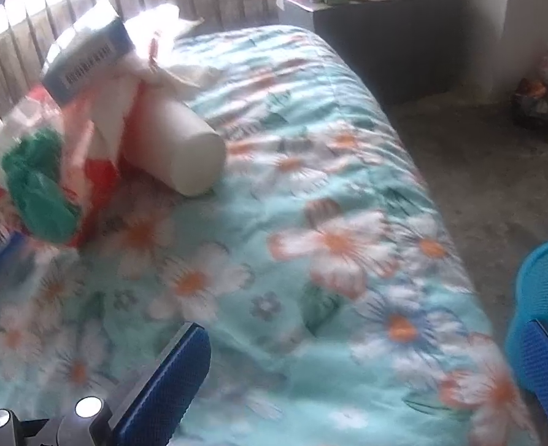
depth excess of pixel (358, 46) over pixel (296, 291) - 85.0 centimeters
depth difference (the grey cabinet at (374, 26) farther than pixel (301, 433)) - 86.5 centimeters
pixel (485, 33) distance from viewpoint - 109.1 centimeters
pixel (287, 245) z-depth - 24.7 centimeters
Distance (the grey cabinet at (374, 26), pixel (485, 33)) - 45.4 centimeters
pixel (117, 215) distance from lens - 29.6 centimeters
